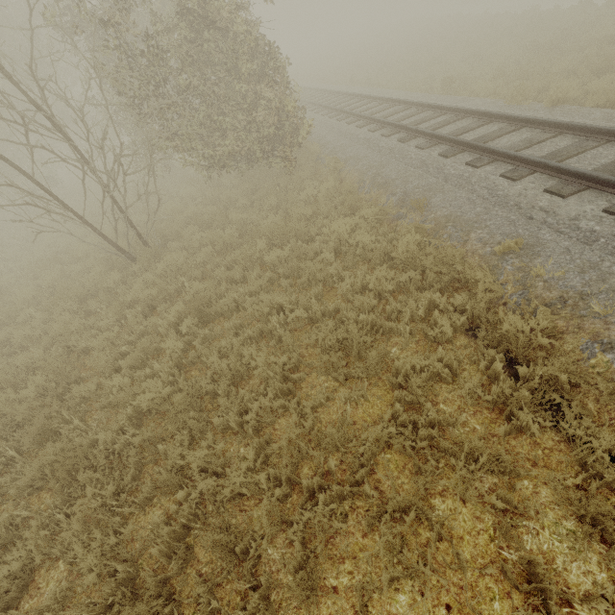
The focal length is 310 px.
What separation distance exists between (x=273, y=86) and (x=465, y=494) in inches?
441

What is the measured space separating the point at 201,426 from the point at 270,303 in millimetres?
2415

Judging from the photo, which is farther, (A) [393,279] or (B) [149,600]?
(A) [393,279]

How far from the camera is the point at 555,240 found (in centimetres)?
454

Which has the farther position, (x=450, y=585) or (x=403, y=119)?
(x=403, y=119)

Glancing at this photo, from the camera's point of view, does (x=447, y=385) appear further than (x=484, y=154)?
No

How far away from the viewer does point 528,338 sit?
3619 millimetres

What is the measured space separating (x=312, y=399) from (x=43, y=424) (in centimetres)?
467

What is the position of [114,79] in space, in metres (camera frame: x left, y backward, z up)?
(4.42, -7.05, 5.23)

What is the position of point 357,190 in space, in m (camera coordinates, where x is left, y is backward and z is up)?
(-1.38, -8.38, 3.18)

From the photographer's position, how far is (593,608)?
2.38 metres

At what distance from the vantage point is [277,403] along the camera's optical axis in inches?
160

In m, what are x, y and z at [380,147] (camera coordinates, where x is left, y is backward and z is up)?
(-2.18, -9.25, 4.81)

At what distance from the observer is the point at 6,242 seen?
556 inches

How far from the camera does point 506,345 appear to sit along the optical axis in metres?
3.94

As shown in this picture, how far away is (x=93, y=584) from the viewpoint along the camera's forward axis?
3.41 m

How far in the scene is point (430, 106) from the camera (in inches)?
397

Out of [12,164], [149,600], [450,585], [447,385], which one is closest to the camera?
[450,585]

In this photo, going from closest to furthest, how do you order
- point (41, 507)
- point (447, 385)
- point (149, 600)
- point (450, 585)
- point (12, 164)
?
1. point (450, 585)
2. point (149, 600)
3. point (447, 385)
4. point (41, 507)
5. point (12, 164)

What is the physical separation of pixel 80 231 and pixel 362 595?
13888mm

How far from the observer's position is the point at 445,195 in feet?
20.8

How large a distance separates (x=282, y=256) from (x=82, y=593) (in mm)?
5647
